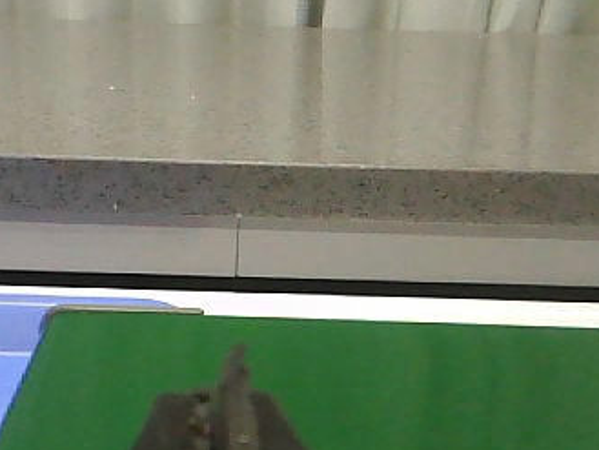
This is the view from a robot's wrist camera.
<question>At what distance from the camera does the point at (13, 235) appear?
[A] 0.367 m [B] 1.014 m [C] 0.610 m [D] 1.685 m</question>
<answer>C</answer>
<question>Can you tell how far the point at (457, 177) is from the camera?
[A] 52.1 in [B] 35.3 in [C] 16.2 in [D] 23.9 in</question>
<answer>D</answer>
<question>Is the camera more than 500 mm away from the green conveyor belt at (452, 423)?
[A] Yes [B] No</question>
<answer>B</answer>
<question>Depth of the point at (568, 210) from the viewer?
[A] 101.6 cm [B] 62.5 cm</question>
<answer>B</answer>
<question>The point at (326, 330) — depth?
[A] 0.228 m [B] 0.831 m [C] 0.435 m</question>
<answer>C</answer>
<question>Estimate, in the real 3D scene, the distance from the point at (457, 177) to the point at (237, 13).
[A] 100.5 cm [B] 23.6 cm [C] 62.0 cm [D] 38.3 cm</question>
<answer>C</answer>
